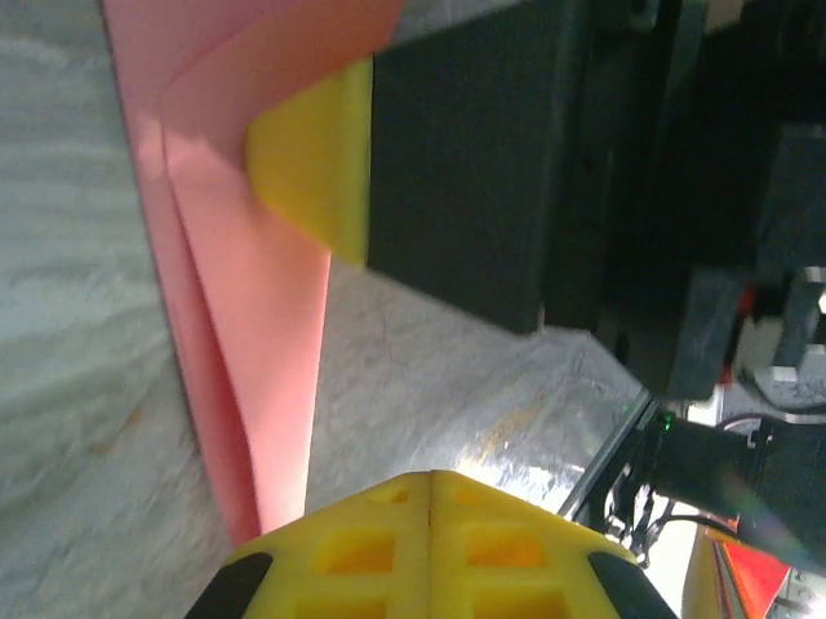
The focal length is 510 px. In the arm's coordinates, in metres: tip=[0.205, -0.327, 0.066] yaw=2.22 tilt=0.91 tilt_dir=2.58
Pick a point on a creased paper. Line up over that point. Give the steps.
Creased paper: pixel (245, 297)
Where the gripper would land: (264, 429)
Offset right in the picture ≈ -0.002 m
Offset up in the picture ≈ 0.033 m
Picture right, in the arm's axes = (cos(yaw), sin(yaw)) = (cos(2.22), sin(2.22)) = (-0.605, 0.797)
Picture up, in the arm's axes = (-sin(yaw), cos(yaw)) = (-0.797, -0.605)
Move = offset right × picture right + offset up × picture up = -0.002 × (-0.605, 0.797) + 0.033 × (-0.797, -0.605) = (-0.025, -0.022) m
Goal = tip + move = (0.205, -0.327) + (-0.025, -0.022) = (0.180, -0.349) m
Distance to move = √((-0.025)² + (-0.022)²) = 0.033 m
Lined up before moving (within 0.02 m)? 0.033 ≥ 0.02, so no
